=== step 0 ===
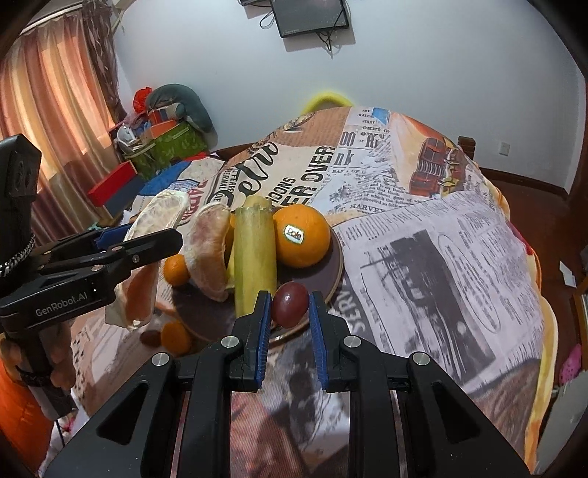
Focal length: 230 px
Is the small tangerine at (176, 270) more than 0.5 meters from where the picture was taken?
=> Nope.
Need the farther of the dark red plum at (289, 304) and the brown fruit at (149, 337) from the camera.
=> The brown fruit.
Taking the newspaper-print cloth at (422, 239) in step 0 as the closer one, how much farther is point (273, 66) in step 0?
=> ~0.872 meters.
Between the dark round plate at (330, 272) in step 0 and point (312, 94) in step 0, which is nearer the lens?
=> The dark round plate at (330, 272) in step 0.
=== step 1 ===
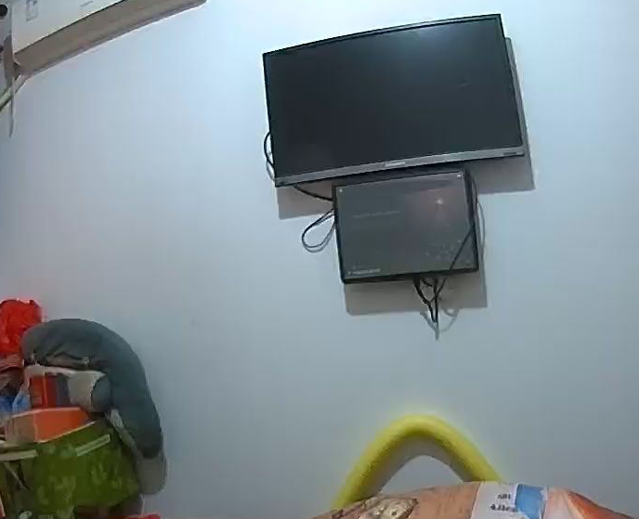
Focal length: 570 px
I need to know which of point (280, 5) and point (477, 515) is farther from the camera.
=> Point (280, 5).
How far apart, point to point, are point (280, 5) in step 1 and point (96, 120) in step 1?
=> ~0.789 meters.
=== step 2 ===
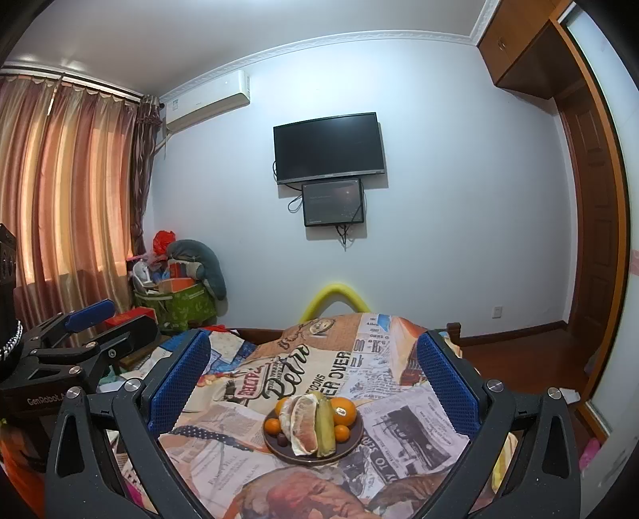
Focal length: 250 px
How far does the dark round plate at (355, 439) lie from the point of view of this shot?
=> ~0.356 meters.
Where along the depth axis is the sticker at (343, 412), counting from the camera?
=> ~0.396 meters.
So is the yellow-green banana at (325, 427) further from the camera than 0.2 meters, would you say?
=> Yep.
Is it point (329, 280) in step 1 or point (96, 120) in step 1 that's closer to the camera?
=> Point (329, 280) in step 1.
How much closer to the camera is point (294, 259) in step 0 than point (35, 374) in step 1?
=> 1.565 meters.
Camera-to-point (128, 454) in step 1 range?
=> ~1.866 meters.
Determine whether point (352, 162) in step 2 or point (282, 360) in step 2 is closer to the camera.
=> Point (282, 360) in step 2.
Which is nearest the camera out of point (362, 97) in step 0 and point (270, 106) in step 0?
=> Point (362, 97) in step 0.
